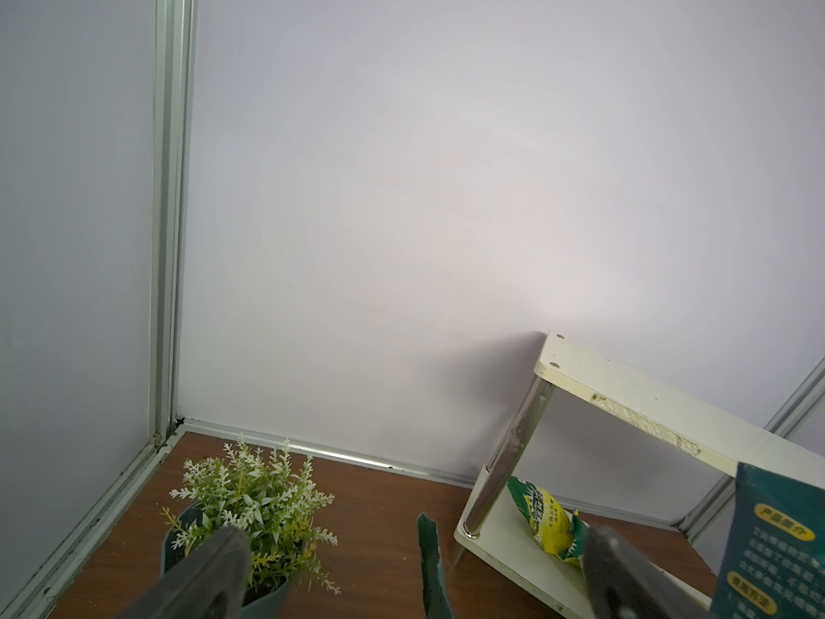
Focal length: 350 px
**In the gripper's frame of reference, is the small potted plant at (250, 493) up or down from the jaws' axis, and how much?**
The gripper should go 19.7 cm down.

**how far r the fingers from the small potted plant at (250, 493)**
About 30.8 cm straight-line.

